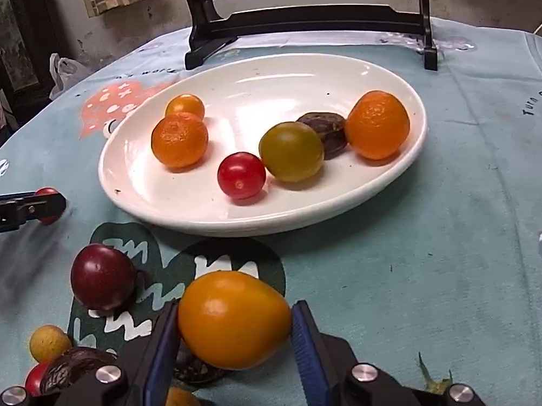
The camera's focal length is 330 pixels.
Which edge of the image, left or right, should be trimmed inward to remove the dark brown wrinkled fruit seen at (328, 126) while keeping the yellow fruit seen at (235, 321)?

Right

To get the yellow fruit seen at (235, 321) sharp after focusing on the dark brown wrinkled fruit seen at (328, 126), would the focus have to move farther out?

No

If the two objects were slid sideways until they lined up along the camera's line of sight, which would be blocked from view, the yellow fruit seen at (235, 321) or the dark brown wrinkled fruit seen at (328, 126)?

The dark brown wrinkled fruit

To grab the yellow fruit seen at (235, 321) from the side while staying clear of the dark brown wrinkled fruit seen at (328, 126), approach from its right or left side, camera's view?

Left

